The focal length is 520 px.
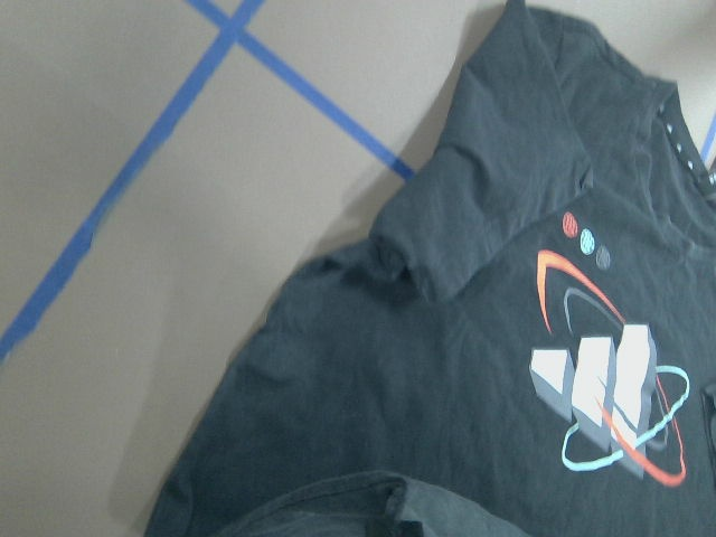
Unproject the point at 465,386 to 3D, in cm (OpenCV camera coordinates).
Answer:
(7.6, 8.1, 36.8)

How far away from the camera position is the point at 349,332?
32.8 centimetres

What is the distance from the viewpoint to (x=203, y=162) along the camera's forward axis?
29.3 cm

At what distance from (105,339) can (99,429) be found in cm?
4.6

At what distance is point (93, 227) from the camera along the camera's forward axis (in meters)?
0.27

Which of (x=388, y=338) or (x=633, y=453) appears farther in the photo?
(x=633, y=453)

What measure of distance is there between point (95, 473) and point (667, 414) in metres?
0.46

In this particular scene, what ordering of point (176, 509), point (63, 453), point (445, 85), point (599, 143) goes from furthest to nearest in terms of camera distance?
point (599, 143) → point (445, 85) → point (176, 509) → point (63, 453)

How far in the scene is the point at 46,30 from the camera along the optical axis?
261 mm

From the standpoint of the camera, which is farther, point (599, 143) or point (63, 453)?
point (599, 143)

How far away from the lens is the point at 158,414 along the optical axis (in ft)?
0.92

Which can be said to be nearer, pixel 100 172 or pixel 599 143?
pixel 100 172

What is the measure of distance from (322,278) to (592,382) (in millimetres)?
252

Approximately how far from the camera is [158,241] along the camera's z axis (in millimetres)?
283

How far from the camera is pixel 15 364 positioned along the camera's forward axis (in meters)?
0.25

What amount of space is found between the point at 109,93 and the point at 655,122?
17.18 inches

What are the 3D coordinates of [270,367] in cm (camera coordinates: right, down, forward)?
(-5.2, 5.6, 30.5)

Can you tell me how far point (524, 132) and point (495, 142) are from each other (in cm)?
3.4

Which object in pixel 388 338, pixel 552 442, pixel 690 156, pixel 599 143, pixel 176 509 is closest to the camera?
pixel 176 509

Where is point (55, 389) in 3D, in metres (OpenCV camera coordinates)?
(-0.152, 0.059, 0.260)

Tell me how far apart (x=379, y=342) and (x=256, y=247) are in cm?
10.0

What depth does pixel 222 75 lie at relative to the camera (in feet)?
0.98

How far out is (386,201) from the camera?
343 millimetres
